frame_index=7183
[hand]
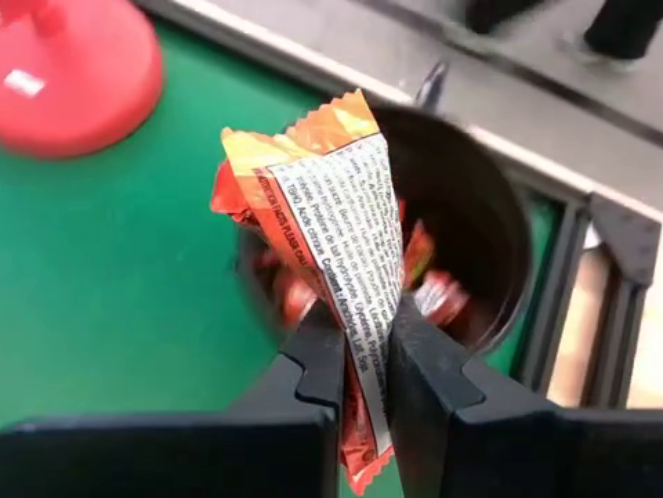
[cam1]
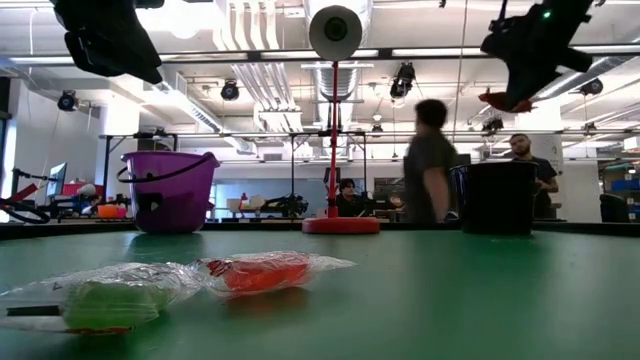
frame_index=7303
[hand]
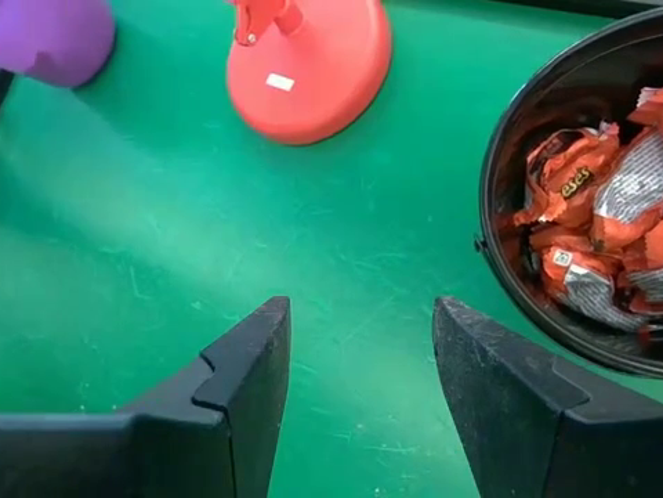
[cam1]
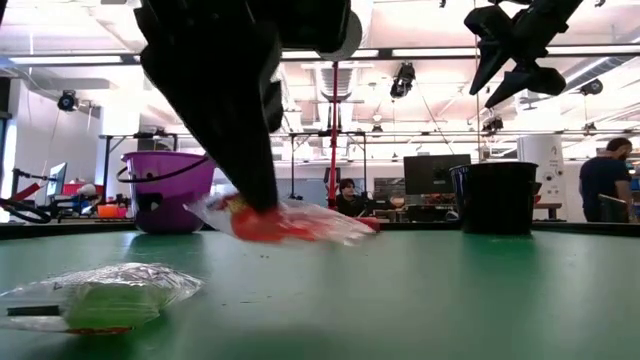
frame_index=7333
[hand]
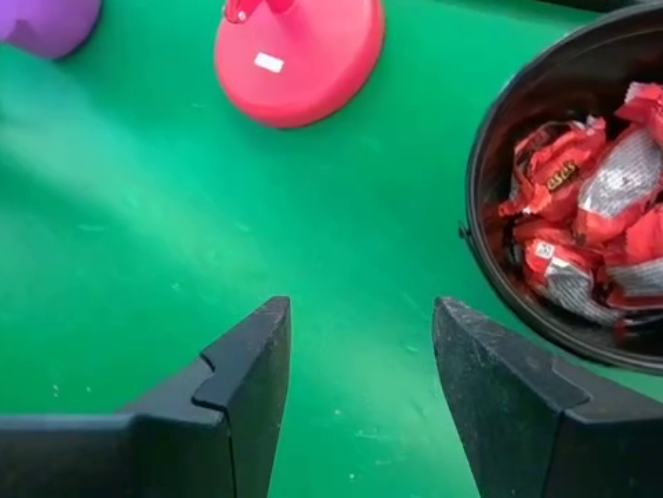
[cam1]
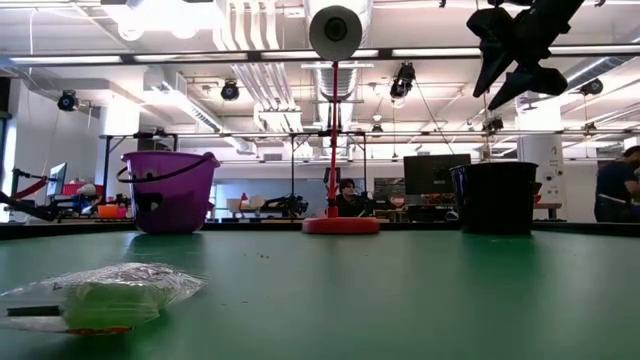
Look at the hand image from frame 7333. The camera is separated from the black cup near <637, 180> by 9.0 in.
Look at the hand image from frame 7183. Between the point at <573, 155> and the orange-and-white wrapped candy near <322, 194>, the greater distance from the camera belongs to the point at <573, 155>.
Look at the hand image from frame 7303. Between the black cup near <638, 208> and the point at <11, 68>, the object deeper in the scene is the point at <11, 68>.
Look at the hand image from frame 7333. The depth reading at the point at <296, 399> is 12.9 in.
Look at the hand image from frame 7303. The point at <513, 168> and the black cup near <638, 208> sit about 2.7 in from each other.
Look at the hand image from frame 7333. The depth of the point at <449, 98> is 12.7 in.
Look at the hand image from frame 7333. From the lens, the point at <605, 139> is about 9.7 in away.
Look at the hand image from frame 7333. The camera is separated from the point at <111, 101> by 18.3 in.
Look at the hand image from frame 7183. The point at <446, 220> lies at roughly 10.7 in from the camera.
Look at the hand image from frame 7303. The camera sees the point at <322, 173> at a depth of 14.4 in.
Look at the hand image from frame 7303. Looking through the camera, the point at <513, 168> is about 9.0 in away.
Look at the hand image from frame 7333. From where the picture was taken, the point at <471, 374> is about 3.3 in away.
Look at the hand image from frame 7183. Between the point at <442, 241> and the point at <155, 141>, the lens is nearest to the point at <442, 241>.
